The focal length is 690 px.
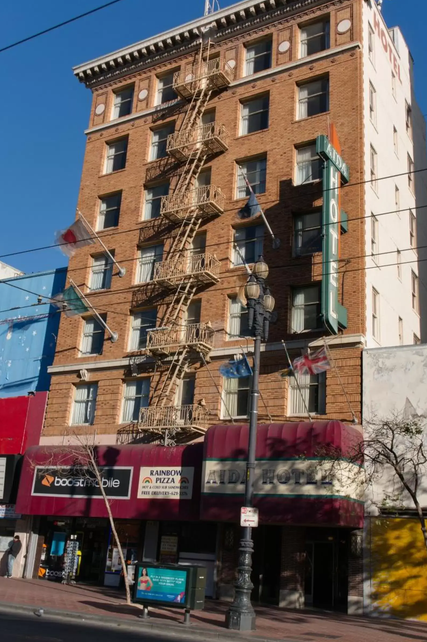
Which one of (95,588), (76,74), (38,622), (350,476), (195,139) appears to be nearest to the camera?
(38,622)

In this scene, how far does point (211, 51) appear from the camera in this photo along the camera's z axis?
3415 centimetres

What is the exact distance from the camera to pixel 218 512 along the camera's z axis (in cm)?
2358

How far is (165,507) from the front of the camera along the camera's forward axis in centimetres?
2592

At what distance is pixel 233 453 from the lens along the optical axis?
23723 mm

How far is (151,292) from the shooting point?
102 feet

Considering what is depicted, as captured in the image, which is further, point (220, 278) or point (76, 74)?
point (76, 74)

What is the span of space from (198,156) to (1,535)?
65.9 feet

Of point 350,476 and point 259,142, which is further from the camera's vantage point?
point 259,142

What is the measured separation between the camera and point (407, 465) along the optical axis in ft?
76.1

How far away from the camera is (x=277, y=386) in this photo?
26282 millimetres

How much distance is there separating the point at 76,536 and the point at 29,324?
12070mm

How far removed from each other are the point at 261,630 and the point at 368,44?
2478cm

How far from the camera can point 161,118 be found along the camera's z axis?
34624 mm

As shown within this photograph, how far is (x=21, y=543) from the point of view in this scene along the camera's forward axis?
30537 millimetres

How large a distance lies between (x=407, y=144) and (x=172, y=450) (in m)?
20.5

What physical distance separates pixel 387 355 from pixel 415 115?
764 inches

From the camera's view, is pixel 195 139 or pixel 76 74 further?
pixel 76 74

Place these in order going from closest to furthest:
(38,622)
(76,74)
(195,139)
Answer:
(38,622) < (195,139) < (76,74)

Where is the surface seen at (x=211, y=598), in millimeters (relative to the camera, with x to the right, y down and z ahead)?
(-80, 10307, 25498)

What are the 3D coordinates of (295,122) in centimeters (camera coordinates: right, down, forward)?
(356, -866, 3003)

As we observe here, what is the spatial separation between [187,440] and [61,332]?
32.6ft

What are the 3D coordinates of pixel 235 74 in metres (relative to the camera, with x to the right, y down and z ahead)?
(1.07, -11.80, 32.83)
